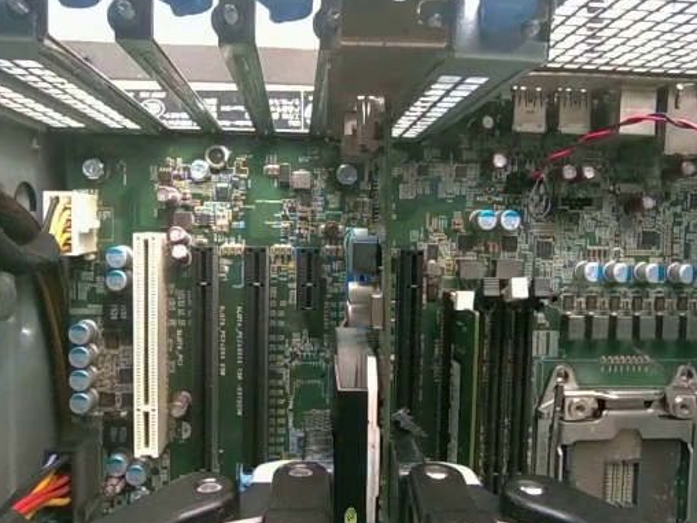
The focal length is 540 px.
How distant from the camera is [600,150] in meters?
0.223

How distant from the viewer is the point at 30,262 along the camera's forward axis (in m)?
0.158

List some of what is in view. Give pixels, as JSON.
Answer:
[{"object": "gpu", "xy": [354, 442]}]

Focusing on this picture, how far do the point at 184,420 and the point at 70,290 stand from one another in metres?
0.069

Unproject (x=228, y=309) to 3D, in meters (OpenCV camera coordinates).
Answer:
(-0.048, 0.019, 0.216)

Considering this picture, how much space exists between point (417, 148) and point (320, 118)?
0.179 feet

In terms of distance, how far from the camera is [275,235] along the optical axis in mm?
217

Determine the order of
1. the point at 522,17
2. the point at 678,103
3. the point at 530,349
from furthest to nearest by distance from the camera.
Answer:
the point at 530,349 → the point at 678,103 → the point at 522,17

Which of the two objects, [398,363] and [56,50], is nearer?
[56,50]

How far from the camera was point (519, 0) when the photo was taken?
0.100 m

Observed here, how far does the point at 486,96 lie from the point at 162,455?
0.594ft

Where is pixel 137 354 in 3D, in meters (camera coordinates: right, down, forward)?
(-0.080, 0.036, 0.203)

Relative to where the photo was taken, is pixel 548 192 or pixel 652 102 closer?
pixel 652 102

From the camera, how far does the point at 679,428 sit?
233 mm

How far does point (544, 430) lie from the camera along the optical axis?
0.229 meters

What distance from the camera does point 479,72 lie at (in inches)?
4.79

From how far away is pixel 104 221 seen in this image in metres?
0.210

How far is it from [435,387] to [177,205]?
5.06 inches
